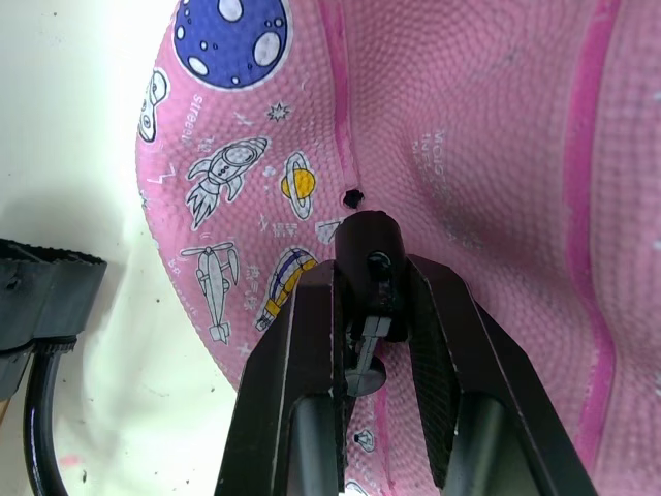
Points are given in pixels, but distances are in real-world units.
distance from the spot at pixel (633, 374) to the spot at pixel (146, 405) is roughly 5.8 in
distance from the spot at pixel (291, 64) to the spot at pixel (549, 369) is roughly 3.2 in
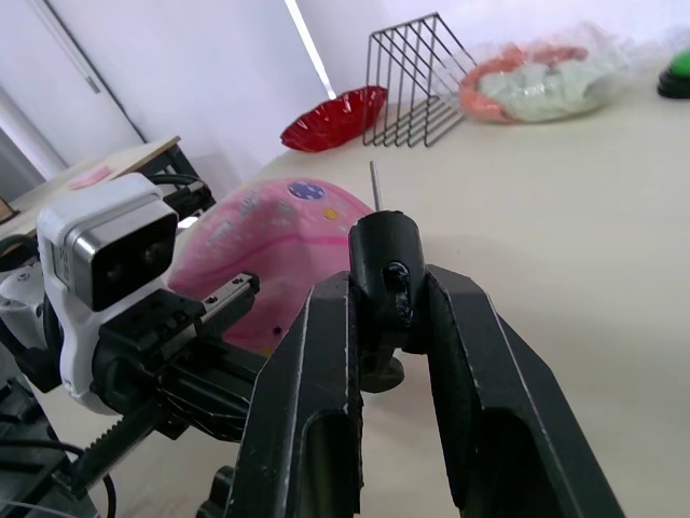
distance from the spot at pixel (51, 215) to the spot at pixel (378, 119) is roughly 29.1 in
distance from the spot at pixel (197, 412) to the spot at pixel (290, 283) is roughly 4.4 in
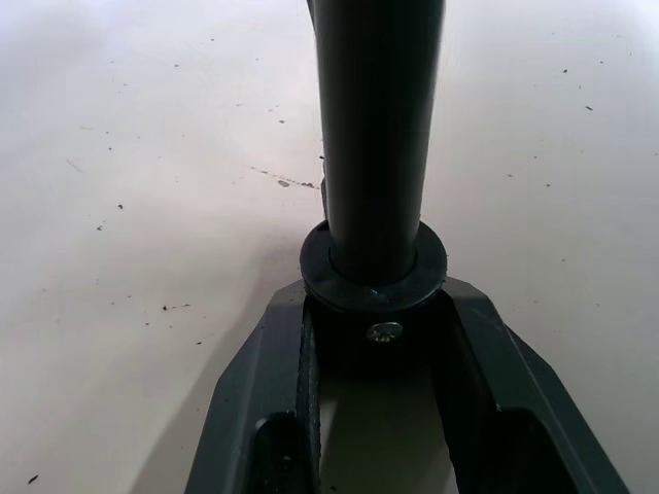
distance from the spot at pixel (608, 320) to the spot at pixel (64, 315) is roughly 5.8 in
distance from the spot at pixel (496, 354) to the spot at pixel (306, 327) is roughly 1.3 in
